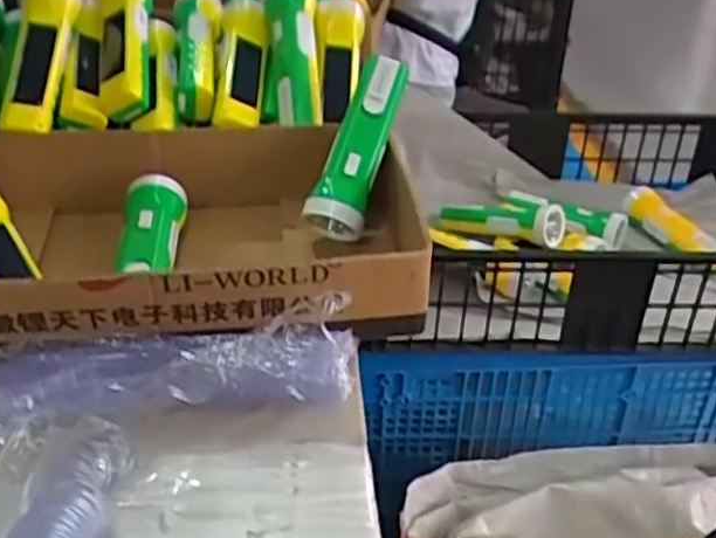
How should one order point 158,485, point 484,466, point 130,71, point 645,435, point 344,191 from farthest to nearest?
point 645,435
point 484,466
point 130,71
point 344,191
point 158,485

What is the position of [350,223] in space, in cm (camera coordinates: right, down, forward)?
(-0.6, -3.7, 66.6)

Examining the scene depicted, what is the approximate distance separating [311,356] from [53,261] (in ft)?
1.094

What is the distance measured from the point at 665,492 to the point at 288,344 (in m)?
0.530

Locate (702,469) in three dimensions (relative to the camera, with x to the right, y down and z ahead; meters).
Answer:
(0.383, 0.223, 0.899)

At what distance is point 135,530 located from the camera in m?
0.468

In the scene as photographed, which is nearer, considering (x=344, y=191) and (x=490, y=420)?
(x=344, y=191)

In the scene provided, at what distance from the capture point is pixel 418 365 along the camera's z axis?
3.011 ft

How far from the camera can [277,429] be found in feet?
1.754

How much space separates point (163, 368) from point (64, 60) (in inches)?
14.09

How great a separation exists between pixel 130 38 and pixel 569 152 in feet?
2.159

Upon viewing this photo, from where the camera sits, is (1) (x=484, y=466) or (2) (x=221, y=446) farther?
(1) (x=484, y=466)

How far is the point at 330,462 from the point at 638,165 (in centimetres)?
90.7

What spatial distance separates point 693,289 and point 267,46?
519 millimetres

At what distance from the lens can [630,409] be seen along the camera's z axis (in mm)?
971

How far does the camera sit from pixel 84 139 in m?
0.701

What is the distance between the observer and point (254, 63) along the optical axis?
0.762 m

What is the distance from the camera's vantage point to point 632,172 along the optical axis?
4.155 feet

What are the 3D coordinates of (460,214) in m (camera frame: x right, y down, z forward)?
(0.135, -0.072, 1.067)

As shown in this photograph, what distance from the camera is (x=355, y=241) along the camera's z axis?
27.50 inches

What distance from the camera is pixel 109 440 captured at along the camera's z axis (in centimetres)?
50.7

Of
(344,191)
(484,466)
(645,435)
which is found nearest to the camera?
(344,191)

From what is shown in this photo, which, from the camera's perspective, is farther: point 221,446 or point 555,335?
point 555,335
